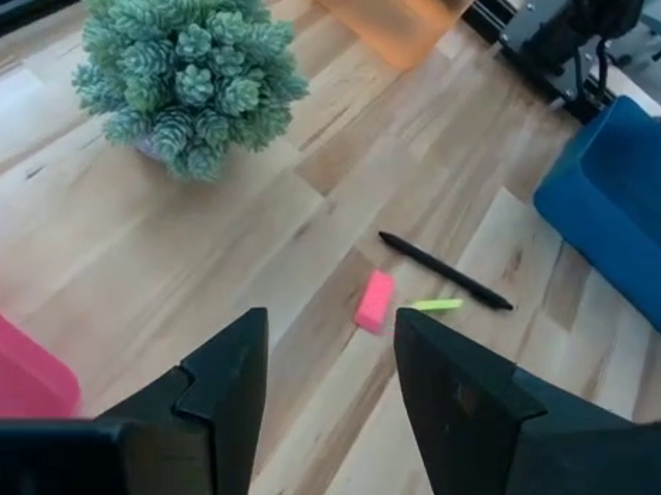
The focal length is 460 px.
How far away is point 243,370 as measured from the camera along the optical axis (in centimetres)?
7.3

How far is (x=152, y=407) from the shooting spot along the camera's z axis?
0.06 m

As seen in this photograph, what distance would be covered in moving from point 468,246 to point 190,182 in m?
0.27

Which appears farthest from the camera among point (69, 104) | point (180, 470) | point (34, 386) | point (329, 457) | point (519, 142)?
point (519, 142)

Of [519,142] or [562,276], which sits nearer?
[562,276]

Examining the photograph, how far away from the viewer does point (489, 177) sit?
1.669 ft

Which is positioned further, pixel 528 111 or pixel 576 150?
pixel 528 111

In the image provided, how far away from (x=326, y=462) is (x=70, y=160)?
0.29 m

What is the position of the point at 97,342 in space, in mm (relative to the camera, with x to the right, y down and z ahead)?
(-153, 63, 286)

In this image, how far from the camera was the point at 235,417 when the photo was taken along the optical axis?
2.65 inches

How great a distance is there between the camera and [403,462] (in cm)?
34.1

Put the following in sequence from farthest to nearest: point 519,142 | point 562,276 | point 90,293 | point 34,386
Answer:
point 519,142, point 562,276, point 90,293, point 34,386

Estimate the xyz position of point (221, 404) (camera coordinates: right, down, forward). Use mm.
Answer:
(-15, 21, 61)

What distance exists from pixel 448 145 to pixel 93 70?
13.99 inches

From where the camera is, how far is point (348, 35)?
510 millimetres

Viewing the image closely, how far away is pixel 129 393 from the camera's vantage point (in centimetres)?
28.3

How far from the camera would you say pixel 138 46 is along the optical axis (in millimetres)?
241

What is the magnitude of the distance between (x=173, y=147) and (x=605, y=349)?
0.46m

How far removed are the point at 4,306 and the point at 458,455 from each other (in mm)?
300

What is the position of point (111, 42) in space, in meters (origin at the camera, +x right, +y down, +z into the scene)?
(-0.128, -0.120, 0.257)

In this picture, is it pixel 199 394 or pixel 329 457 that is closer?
pixel 199 394

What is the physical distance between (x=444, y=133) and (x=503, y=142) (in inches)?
3.34

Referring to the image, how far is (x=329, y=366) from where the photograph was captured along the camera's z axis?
0.35 metres
